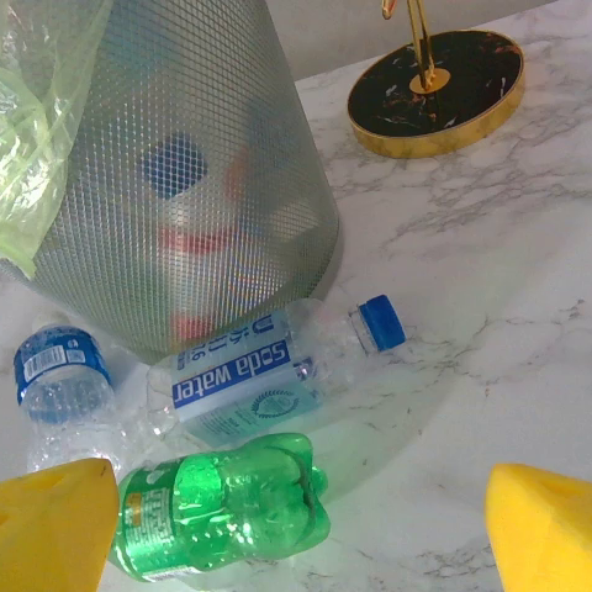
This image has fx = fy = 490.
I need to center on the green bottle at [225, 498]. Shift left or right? Left.
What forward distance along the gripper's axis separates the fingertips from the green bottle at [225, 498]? 4.4 in.
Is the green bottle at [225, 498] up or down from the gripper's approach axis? Down.
